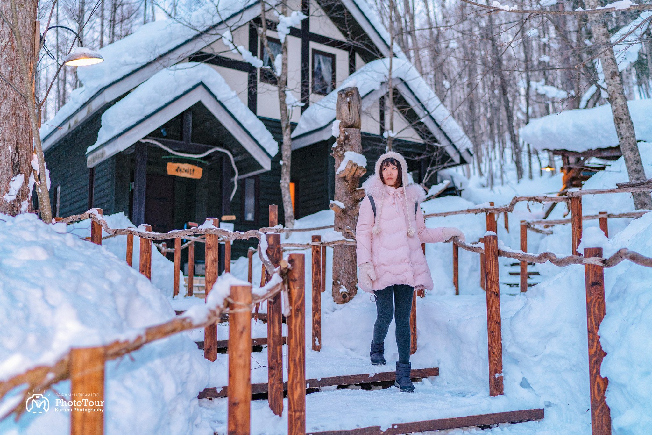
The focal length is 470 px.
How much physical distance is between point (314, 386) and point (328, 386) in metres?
0.15

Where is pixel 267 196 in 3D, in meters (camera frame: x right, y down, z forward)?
(-1.69, -0.62, 13.42)

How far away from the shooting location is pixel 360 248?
3.81 meters

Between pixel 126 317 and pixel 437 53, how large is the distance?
19.7ft

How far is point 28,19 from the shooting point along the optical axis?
4348mm

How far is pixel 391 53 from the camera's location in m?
11.1

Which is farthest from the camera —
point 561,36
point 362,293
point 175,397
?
point 561,36

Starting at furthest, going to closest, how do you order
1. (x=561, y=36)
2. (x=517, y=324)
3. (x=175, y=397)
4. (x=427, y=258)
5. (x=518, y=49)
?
(x=518, y=49) > (x=427, y=258) > (x=561, y=36) > (x=517, y=324) > (x=175, y=397)

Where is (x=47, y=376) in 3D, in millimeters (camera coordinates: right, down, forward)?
(-755, 431, 1263)

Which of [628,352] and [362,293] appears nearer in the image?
[628,352]

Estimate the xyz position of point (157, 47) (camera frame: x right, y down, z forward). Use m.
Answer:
(-3.88, -3.90, 10.72)

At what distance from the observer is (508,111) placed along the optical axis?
22062 mm

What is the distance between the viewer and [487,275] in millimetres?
3682

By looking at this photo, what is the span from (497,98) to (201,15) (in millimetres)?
21729

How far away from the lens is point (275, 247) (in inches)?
132

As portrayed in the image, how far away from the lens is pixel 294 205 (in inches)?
564

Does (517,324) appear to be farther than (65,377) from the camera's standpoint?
Yes

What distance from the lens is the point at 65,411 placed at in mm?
2117

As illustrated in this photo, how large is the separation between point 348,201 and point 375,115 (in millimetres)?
8106

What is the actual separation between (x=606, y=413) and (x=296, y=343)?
76.3 inches

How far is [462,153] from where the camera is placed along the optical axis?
14.0 metres

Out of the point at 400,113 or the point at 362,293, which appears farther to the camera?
the point at 400,113

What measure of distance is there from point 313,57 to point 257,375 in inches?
479
